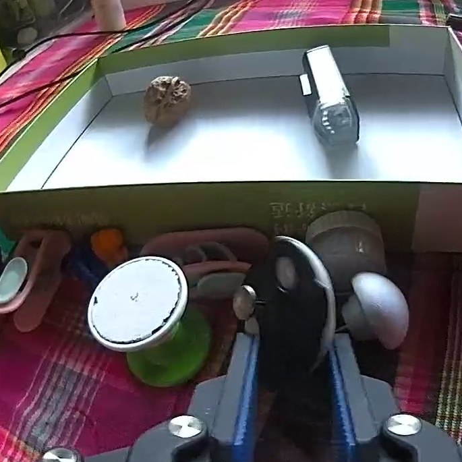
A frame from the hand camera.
Input: Depth reading at the black disc? Reply in plain English.
Output: Close to 11.1 centimetres.
Input: What's your best estimate of how long the white-topped green spool is? Reply in plain English.
Output: 4.3 centimetres.
Input: Between the white-topped green spool and the walnut, which is further from where the shot was taken? Reply in plain English.
Output: The more distant is the walnut.
